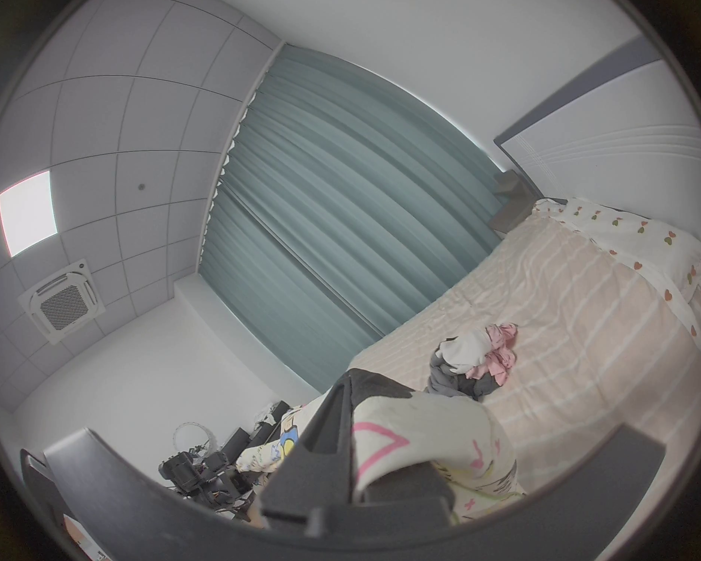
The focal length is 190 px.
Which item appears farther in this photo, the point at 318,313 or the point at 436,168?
the point at 318,313

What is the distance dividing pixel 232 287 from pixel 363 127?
2.533 m

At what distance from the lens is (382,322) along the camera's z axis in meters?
1.827

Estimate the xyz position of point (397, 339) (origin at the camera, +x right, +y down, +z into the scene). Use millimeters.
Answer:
(338, 426, 1332)

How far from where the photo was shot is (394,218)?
144.1cm

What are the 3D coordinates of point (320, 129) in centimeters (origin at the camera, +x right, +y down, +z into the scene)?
(-24.9, -125.2, 133.8)

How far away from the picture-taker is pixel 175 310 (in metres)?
2.397

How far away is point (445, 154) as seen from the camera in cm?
114.7

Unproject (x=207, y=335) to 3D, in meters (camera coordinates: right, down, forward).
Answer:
(-2.163, 0.842, 2.445)

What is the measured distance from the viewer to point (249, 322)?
8.629 feet

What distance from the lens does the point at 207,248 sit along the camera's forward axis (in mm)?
2428

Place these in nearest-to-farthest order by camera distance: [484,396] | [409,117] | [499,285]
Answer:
[484,396]
[499,285]
[409,117]

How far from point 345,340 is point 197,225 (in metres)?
2.449

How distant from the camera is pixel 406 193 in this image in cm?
133.7

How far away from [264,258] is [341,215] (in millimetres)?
1057

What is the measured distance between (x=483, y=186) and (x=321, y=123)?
4.477 feet

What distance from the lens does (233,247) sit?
2188mm

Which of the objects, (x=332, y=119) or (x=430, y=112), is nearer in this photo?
(x=430, y=112)

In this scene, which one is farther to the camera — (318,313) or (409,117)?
(318,313)

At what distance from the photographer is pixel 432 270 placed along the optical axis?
1491mm

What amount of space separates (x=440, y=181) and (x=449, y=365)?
49.27 inches

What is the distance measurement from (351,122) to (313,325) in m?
2.033

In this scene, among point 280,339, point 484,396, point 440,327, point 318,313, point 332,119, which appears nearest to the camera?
point 484,396
